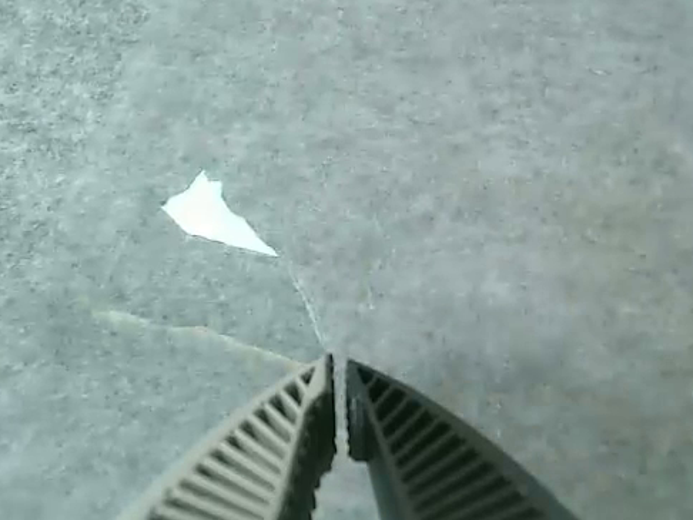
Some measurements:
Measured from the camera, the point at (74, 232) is 21 cm away.
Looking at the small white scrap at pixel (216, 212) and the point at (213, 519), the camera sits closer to the point at (213, 519).
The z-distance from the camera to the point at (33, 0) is 26 cm.
